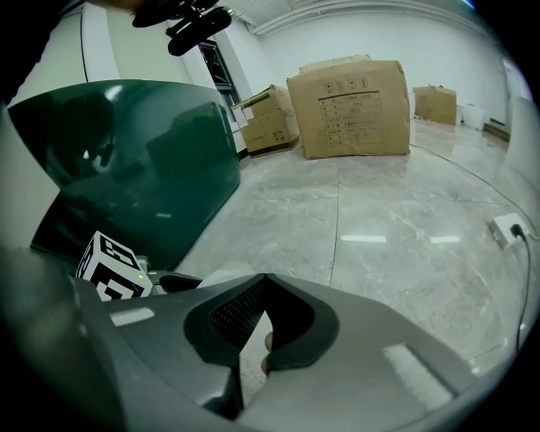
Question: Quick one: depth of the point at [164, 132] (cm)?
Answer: Approximately 27.4 cm

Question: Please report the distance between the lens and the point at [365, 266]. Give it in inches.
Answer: Approximately 7.6 in

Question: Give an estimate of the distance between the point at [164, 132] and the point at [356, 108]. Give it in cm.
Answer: Approximately 72.2 cm

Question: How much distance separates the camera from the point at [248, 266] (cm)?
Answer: Approximately 28.5 cm

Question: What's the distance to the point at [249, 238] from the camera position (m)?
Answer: Approximately 0.356 m

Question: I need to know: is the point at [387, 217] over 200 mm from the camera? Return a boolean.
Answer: True

